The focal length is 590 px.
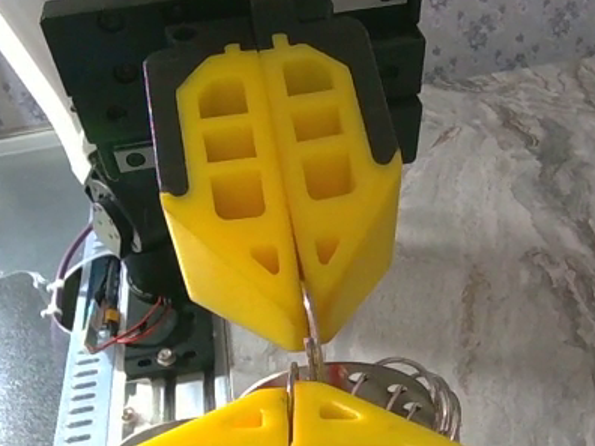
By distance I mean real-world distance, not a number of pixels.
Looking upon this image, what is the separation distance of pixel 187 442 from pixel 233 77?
0.080m

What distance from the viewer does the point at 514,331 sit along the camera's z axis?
0.459 metres

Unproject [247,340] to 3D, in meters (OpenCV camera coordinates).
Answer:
(-0.040, 0.093, 0.474)

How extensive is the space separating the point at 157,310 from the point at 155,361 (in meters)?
0.044

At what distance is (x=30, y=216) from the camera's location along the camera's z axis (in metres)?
0.611

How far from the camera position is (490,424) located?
407mm

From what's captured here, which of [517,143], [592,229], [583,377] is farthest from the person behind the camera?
[517,143]

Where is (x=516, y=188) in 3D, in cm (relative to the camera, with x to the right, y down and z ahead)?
(21.4, -3.4, 57.7)

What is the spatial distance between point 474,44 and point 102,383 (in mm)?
616

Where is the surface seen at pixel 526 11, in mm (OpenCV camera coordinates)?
(298, -276, 755)

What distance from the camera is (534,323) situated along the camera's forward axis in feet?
1.516

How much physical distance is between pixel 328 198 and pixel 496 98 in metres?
0.640

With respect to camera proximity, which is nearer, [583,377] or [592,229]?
[583,377]

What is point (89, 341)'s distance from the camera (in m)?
0.471

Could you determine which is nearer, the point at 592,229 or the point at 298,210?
the point at 298,210

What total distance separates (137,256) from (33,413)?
14.2cm

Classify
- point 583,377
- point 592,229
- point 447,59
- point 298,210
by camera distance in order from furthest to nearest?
1. point 447,59
2. point 592,229
3. point 583,377
4. point 298,210

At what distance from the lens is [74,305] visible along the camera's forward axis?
0.519 meters

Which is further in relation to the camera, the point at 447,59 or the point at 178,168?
the point at 447,59

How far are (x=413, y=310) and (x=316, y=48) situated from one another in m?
0.378

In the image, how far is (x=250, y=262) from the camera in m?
0.113

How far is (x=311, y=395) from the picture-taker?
0.087 meters

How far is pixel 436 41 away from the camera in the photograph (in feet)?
2.490
